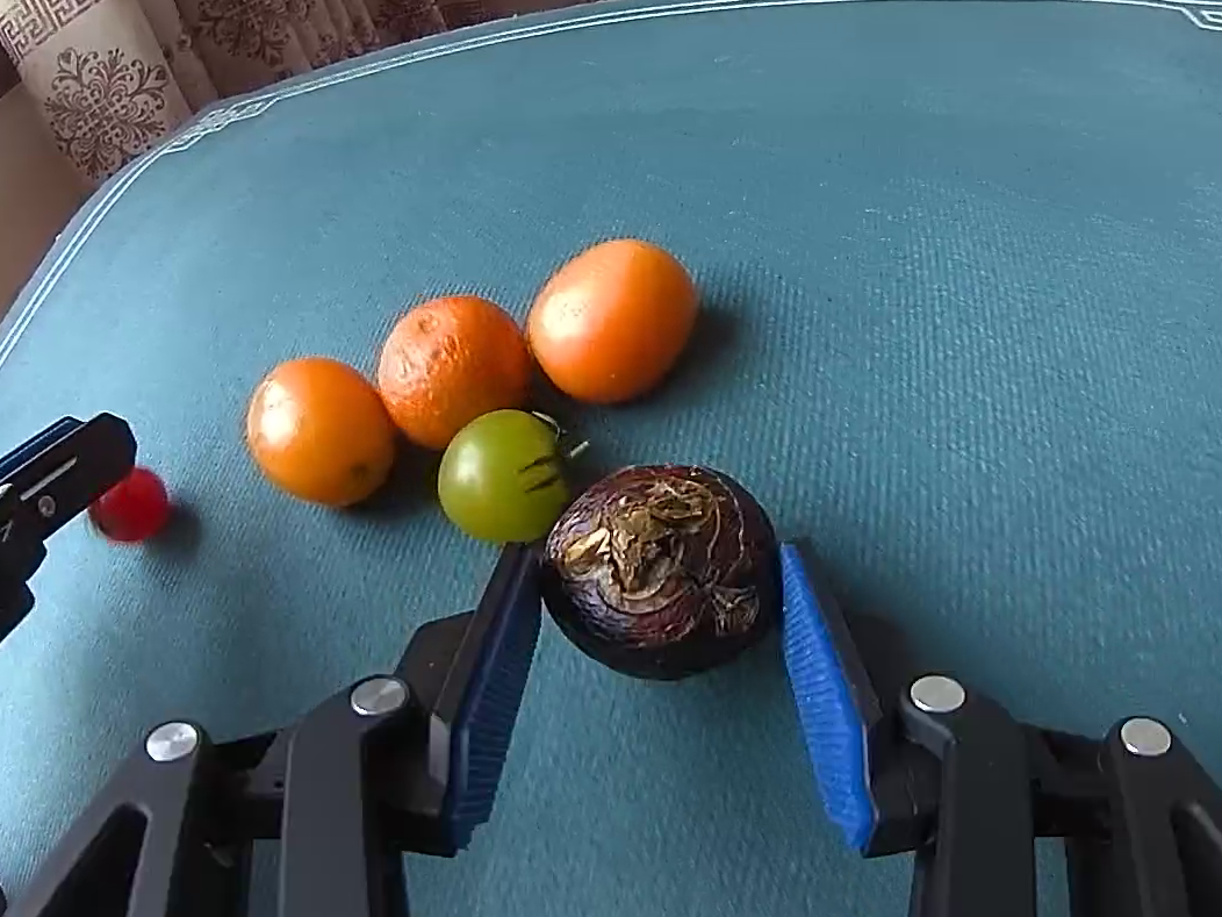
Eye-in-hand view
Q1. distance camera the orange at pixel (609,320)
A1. around 6.2 inches

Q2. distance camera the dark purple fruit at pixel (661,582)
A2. around 4.2 inches

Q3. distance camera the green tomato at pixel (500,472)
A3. around 5.7 inches

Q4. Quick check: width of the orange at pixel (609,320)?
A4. around 1.4 inches

